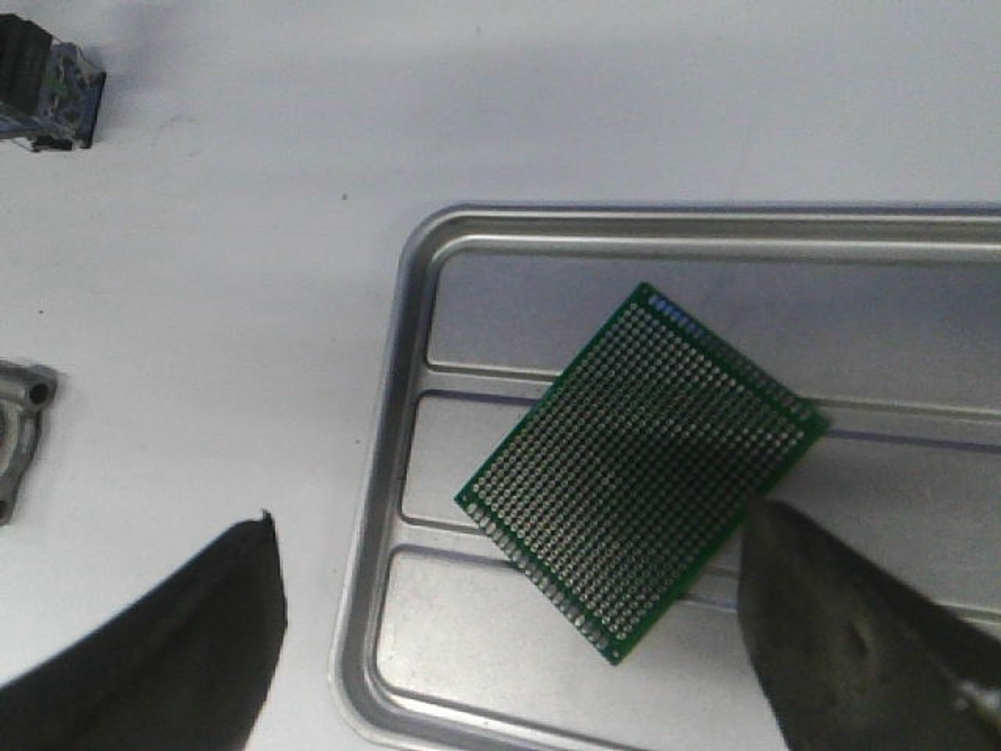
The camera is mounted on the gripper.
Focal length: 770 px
The estimated distance from the silver-grey metal tray seen at (x=870, y=309) to the green perforated circuit board seen at (x=627, y=476) is 7 cm.
For the green perforated circuit board, the width is 8 cm.
The camera sees the silver-grey metal tray at a depth of 20 cm.
The estimated depth of the green perforated circuit board from the camera is 20 cm.
